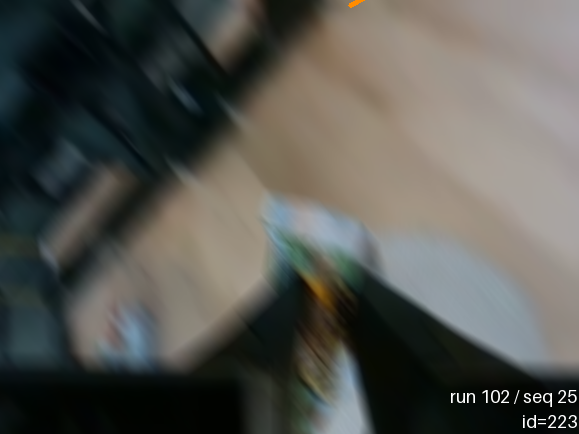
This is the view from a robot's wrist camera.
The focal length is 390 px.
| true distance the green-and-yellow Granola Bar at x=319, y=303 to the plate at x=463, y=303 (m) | 0.241 |
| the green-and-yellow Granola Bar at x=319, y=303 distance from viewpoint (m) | 0.099 |
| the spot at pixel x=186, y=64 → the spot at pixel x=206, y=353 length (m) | 0.311 |
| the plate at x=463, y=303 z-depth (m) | 0.300 |
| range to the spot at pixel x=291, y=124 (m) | 0.471 |
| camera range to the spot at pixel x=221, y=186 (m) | 0.504 |
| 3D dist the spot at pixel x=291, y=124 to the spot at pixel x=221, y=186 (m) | 0.120 |
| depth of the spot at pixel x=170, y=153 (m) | 0.545 |
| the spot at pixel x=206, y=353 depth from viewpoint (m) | 0.061 |
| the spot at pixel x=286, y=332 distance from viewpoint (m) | 0.070 |
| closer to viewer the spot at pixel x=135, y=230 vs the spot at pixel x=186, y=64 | spot at pixel x=186, y=64 |
